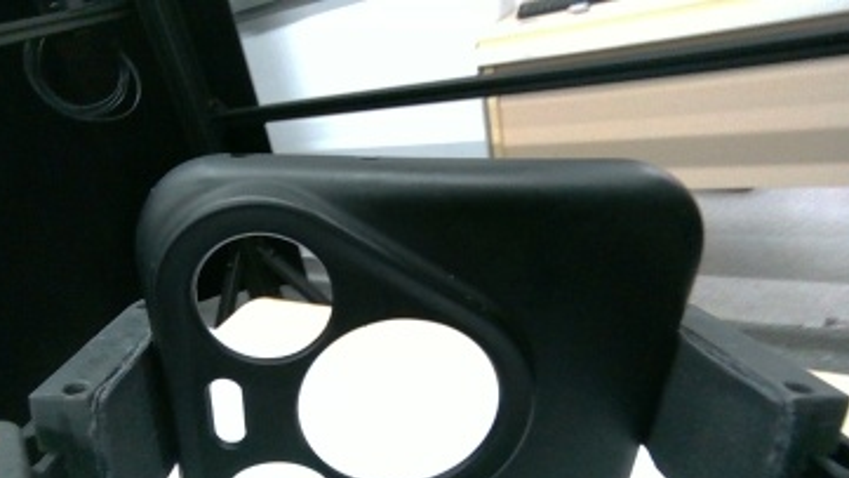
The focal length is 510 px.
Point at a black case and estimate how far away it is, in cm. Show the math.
Location: (535, 253)
Edge pixels: (163, 360), (671, 360)
Size in the image = 671 - 163 = 508 px
True size ≈ 7.6 cm
Distance from the camera = focal length * true size / size in the image = 510 * 7.6 / 508 = 7.6 cm
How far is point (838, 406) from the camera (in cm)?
6.1
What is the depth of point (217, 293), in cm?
171.9
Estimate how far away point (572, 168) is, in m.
0.070
